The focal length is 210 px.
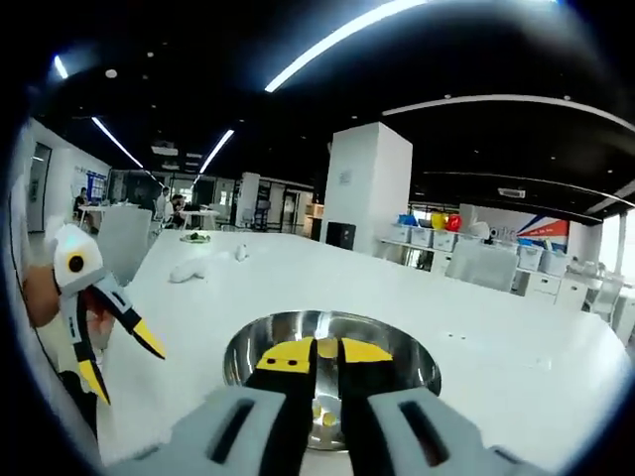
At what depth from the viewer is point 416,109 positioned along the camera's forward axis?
7.944 feet

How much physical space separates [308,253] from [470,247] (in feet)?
3.42

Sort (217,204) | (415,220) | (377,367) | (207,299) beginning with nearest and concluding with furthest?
(377,367) < (207,299) < (415,220) < (217,204)

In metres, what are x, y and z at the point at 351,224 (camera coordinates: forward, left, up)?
(2.904, -0.347, 0.196)

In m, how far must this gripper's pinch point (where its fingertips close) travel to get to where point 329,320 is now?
0.13

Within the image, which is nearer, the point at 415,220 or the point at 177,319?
the point at 177,319

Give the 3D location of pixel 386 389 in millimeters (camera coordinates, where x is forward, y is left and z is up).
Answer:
(57, -21, -52)

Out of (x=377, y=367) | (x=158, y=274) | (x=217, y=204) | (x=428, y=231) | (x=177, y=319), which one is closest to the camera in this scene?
(x=377, y=367)

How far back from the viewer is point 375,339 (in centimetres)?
22.0

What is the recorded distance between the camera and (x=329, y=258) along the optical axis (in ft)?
3.54

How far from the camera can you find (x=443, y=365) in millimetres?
262

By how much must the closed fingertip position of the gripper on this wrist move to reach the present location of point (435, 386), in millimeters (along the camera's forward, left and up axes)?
(0, -81, -71)

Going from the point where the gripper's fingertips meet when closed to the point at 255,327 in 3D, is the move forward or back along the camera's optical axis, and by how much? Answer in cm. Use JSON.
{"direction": "forward", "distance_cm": 7.6}

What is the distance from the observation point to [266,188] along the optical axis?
233.51 inches

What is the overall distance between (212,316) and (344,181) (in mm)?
3049

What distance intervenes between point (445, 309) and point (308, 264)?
1.929 feet

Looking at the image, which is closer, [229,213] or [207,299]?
[207,299]

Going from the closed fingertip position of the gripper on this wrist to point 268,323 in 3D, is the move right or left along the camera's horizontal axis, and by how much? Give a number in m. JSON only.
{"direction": "left", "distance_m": 0.078}

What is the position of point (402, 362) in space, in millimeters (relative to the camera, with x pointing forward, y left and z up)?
(184, -80, -131)

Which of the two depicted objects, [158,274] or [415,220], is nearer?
[158,274]

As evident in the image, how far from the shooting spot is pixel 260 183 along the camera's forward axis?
5902 millimetres

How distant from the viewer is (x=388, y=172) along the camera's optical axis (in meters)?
2.91

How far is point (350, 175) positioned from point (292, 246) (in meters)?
2.12

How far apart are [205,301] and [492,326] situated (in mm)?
702

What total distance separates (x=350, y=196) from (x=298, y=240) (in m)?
1.69

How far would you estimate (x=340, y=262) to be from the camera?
1023mm

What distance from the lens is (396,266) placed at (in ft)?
3.49
